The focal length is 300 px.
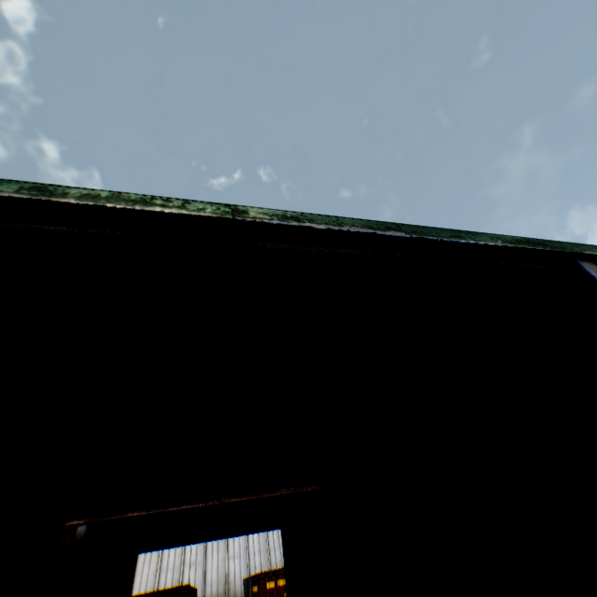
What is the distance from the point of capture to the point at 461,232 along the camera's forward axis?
3.27 feet

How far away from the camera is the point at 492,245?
3.30 ft

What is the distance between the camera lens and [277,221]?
0.80m

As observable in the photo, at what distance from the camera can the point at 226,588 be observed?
764 inches

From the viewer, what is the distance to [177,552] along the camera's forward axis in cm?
2045

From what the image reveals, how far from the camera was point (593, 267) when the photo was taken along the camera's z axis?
1099 millimetres

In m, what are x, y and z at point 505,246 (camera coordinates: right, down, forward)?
(0.69, -0.17, 1.00)

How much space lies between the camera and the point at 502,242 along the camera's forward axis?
101cm

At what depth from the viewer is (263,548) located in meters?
21.5

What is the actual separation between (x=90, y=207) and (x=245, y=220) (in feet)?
1.17

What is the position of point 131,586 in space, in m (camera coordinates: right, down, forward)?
(-2.71, 4.66, 4.84)

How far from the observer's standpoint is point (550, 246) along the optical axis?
1076mm

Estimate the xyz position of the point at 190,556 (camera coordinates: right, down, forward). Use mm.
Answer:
(-7365, 17632, 20406)

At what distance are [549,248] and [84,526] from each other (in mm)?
4206
